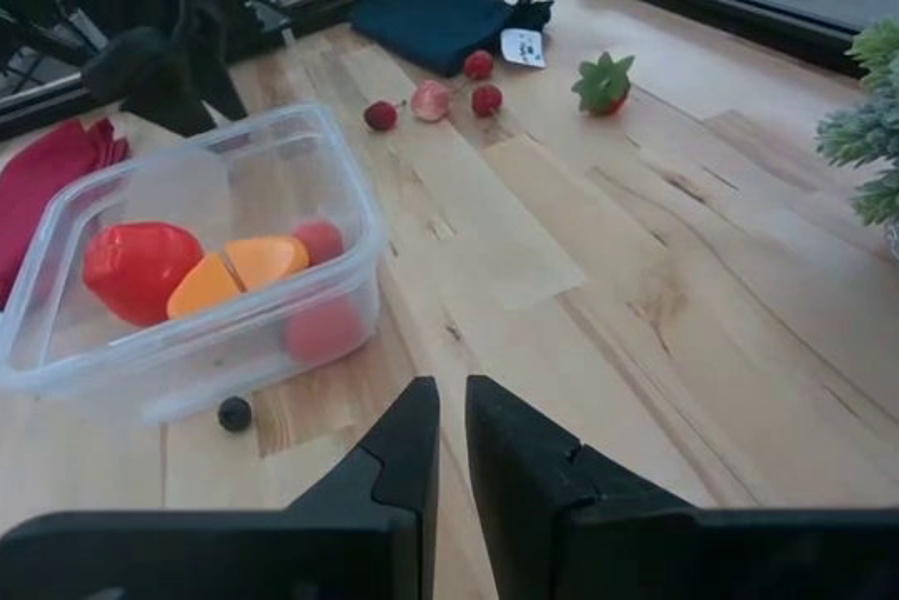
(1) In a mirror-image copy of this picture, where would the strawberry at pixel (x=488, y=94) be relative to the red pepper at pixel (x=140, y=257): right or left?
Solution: Left
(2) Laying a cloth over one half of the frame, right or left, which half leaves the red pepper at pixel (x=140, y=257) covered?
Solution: Left
